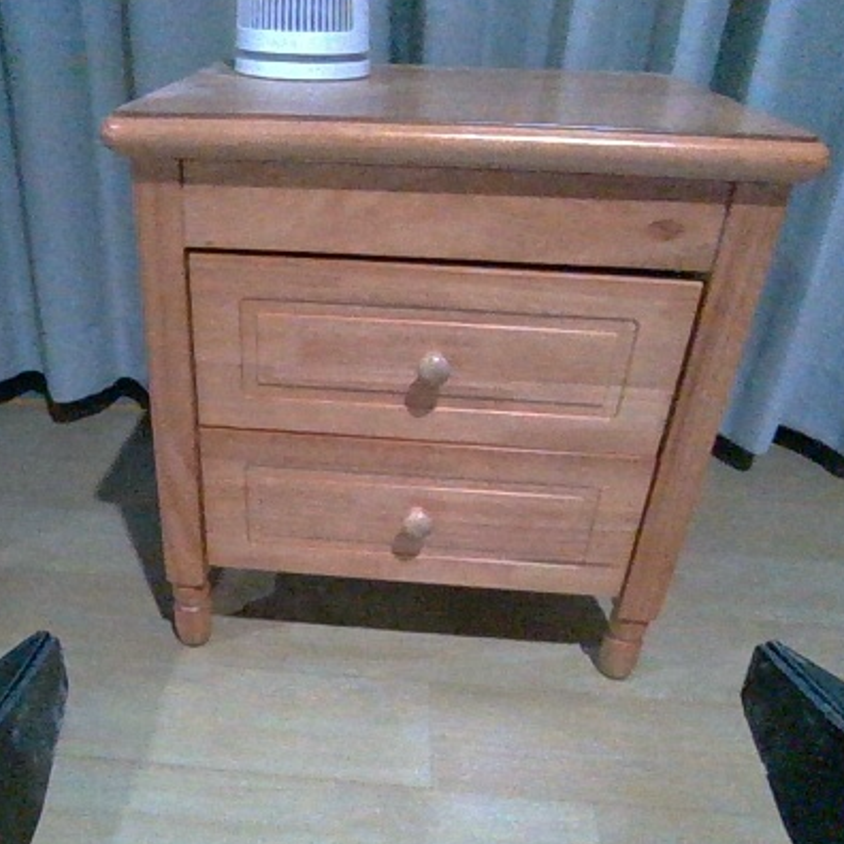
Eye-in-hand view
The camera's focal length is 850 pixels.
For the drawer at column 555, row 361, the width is 5 inches.
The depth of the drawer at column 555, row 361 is 25 inches.
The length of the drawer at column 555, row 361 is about 14 inches.
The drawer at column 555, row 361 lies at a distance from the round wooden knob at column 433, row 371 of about 3 inches.
